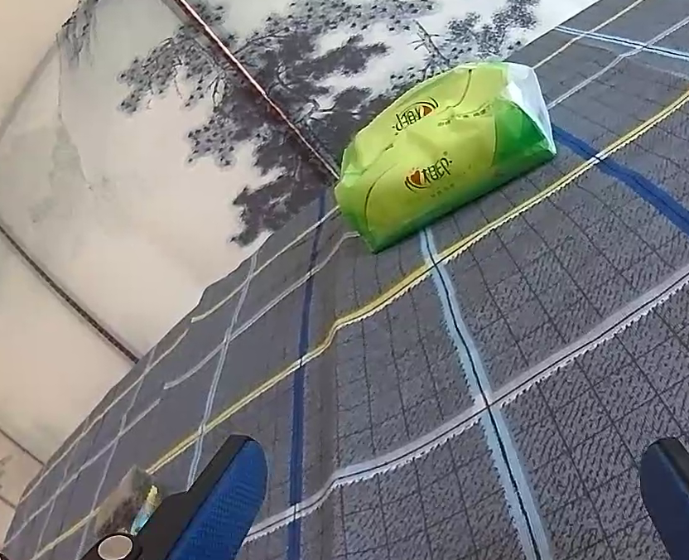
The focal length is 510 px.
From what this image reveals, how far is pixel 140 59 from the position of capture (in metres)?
0.619

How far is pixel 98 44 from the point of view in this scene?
1.986 ft

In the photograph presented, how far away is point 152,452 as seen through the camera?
397 mm

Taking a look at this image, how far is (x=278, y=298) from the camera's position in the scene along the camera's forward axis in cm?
42.2

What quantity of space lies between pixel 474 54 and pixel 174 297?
0.588 m

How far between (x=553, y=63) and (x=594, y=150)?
194 millimetres

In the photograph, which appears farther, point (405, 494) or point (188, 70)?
point (188, 70)

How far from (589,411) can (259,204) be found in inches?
24.91

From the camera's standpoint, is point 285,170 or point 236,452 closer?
point 236,452

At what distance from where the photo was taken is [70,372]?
89.5 cm

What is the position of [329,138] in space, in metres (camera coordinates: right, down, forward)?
(-0.025, -0.190, 0.676)

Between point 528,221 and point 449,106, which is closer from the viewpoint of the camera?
point 528,221

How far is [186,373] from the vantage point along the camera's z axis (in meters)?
0.470

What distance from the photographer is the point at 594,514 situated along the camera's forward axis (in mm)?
117

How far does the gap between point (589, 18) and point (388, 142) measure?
295mm

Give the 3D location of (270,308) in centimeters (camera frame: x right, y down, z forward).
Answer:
(-6.2, 2.3, 42.2)

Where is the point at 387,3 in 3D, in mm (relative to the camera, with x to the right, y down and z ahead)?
(41, -363, 600)

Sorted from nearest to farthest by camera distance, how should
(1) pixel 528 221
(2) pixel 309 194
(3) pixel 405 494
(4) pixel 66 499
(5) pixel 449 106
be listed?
(3) pixel 405 494
(1) pixel 528 221
(5) pixel 449 106
(4) pixel 66 499
(2) pixel 309 194

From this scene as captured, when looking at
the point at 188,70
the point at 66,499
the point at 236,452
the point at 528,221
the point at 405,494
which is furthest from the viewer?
the point at 188,70

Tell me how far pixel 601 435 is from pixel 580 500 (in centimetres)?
2.2

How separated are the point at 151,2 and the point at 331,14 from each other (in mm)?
249

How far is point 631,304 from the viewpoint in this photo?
0.159m

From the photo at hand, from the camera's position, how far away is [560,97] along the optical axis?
329mm
